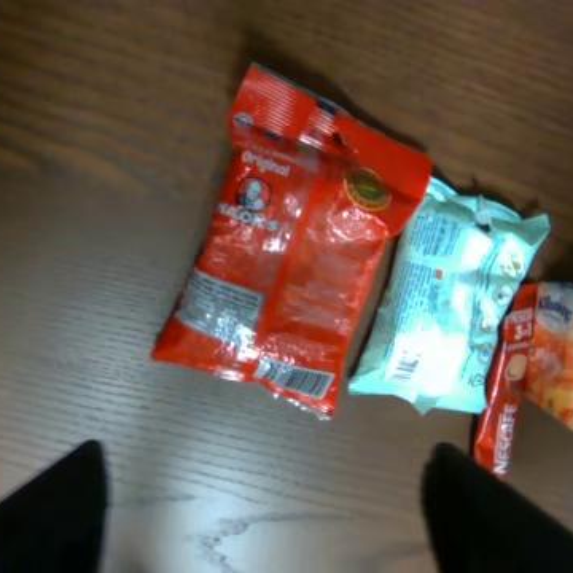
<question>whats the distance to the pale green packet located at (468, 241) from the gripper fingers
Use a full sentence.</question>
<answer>The pale green packet located at (468, 241) is located 9.0 inches from the end effector's fingertips.</answer>
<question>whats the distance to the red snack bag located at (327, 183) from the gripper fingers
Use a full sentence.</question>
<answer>The red snack bag located at (327, 183) is located 7.5 inches from the end effector's fingertips.</answer>
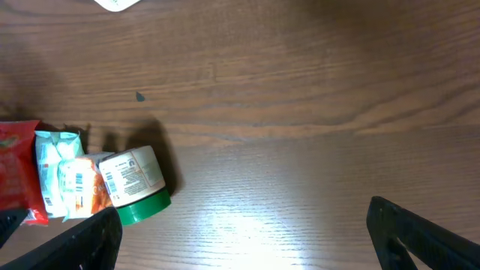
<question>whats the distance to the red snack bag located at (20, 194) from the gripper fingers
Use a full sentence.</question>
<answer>The red snack bag is located 16.1 inches from the end effector's fingertips.</answer>
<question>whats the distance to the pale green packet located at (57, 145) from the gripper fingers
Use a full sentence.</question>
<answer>The pale green packet located at (57, 145) is located 14.0 inches from the end effector's fingertips.</answer>
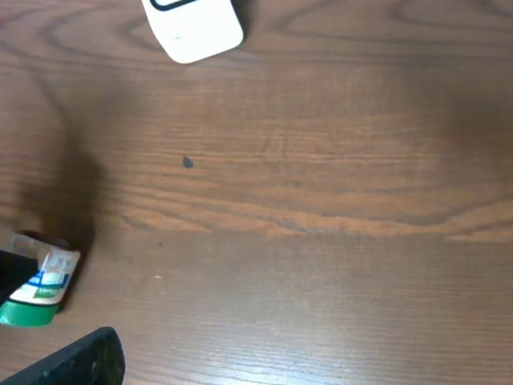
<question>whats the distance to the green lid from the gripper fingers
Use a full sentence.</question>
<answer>The green lid is located 16.0 inches from the end effector's fingertips.</answer>
